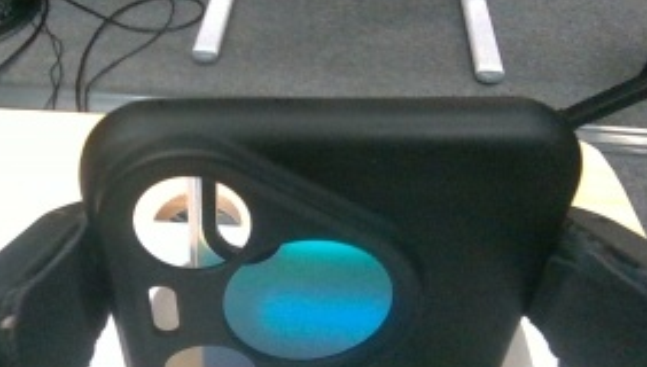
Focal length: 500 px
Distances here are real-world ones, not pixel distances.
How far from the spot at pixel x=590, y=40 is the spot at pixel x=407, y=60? 55.6 cm
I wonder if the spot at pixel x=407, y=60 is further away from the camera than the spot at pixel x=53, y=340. yes
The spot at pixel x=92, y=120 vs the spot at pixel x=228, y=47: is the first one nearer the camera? yes
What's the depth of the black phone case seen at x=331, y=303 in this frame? 8.6 cm
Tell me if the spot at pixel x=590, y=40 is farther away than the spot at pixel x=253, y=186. yes
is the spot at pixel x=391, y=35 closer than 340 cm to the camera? yes
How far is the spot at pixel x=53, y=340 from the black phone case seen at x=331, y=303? 4.4 cm
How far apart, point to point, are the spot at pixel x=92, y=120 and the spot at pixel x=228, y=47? 110.1 cm
